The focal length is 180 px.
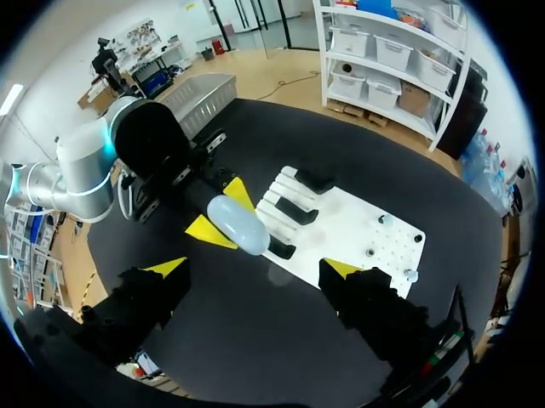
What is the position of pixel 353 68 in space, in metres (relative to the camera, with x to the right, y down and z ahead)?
(0.733, -1.037, 1.012)

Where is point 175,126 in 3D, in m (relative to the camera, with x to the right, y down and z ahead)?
(-0.087, -0.073, 0.158)

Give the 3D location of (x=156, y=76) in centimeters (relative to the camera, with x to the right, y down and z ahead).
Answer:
(-209.0, -243.5, 249.7)

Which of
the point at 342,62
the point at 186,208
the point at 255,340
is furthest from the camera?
the point at 342,62

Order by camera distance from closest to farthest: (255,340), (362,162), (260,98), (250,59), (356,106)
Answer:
(255,340), (362,162), (356,106), (260,98), (250,59)

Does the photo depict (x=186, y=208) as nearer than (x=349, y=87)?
Yes

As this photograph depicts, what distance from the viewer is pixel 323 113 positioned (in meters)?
1.47

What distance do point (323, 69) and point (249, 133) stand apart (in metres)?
1.33

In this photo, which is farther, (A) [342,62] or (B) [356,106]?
(B) [356,106]

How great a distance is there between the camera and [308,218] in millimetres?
252

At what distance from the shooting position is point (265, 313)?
228 millimetres

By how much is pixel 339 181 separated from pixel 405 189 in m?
0.14

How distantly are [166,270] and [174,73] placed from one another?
4.39 meters

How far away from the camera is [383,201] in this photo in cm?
26.1

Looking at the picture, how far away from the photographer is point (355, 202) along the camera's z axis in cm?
26.8

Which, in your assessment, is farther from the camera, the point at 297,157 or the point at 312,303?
the point at 297,157

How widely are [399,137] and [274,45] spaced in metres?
2.96

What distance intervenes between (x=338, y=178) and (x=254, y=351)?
1.060 feet

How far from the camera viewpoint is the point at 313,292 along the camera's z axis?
22.7cm

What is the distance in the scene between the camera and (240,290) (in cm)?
25.2

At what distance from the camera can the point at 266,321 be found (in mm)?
221

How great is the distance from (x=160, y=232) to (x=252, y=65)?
301.6 centimetres

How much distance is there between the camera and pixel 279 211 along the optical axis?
0.29 meters
